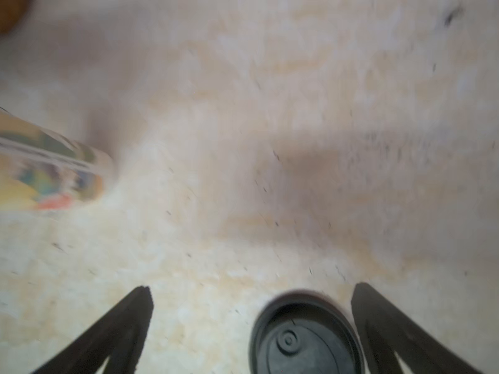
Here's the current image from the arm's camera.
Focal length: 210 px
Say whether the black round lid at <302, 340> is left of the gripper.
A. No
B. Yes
A

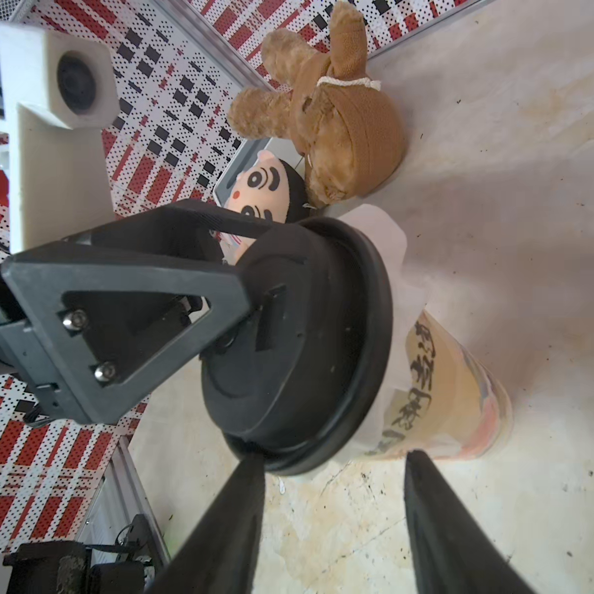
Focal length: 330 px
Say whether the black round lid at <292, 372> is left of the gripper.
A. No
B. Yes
B

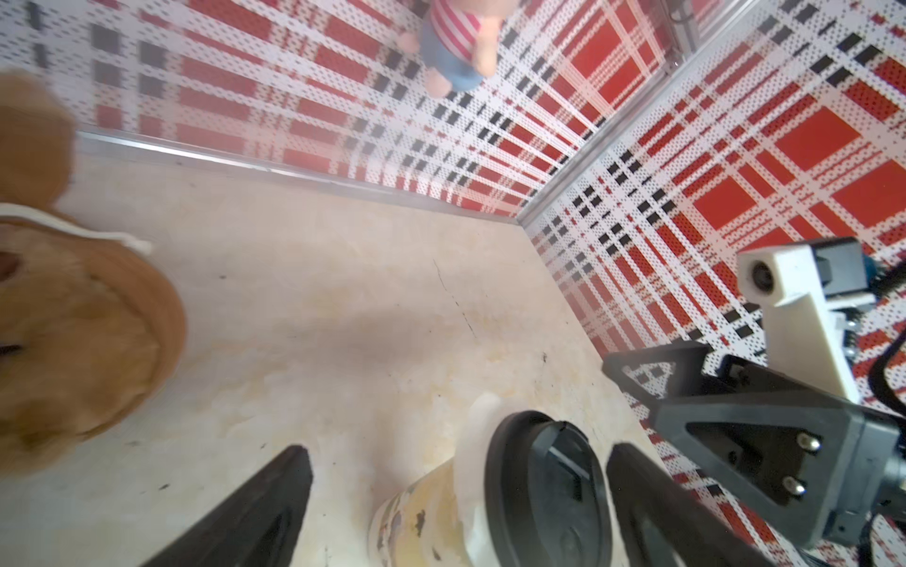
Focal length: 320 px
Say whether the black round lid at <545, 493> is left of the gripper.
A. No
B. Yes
A

